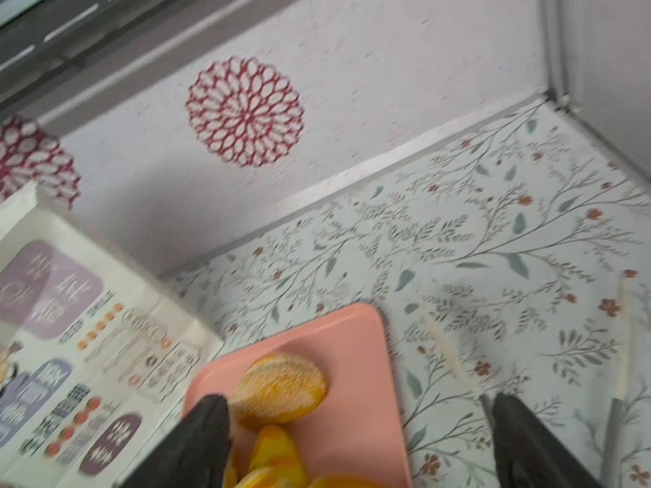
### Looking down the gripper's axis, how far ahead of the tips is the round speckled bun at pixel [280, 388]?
198mm.

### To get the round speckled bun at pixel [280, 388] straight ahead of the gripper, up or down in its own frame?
Down.

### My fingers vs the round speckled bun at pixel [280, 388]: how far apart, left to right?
Left by 78mm.

